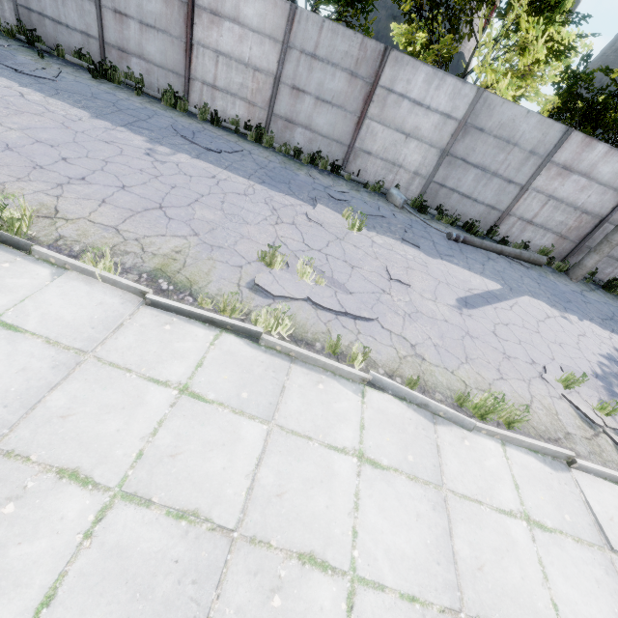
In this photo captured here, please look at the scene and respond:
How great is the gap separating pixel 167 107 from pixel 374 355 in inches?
433

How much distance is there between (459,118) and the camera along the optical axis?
32.1ft

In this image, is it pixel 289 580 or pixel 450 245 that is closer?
pixel 289 580

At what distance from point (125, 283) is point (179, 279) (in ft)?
2.38

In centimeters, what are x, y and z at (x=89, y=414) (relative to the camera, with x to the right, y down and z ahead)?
(-196, 94, 276)

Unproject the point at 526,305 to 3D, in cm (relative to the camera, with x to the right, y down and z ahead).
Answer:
(554, -9, 786)

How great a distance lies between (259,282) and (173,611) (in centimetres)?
366

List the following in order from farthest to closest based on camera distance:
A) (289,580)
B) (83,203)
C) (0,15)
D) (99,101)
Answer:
(0,15)
(99,101)
(83,203)
(289,580)

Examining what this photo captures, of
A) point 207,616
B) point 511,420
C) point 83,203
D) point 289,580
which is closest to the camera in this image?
point 207,616

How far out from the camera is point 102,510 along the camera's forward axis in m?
2.31

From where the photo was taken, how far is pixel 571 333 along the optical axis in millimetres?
7480

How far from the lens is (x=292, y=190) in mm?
8438

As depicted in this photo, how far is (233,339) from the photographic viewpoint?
12.9 feet

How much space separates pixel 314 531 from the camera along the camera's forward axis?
266cm

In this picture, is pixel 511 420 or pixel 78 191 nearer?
pixel 511 420

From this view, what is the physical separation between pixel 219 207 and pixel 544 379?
23.0ft

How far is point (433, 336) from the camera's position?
17.9 feet

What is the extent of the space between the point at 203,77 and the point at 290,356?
11.2 m

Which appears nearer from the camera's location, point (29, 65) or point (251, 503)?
point (251, 503)

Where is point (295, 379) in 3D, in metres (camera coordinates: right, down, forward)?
(-0.16, 0.86, 3.79)

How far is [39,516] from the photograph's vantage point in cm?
218

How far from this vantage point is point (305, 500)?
281 cm

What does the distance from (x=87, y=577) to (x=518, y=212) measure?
13764mm
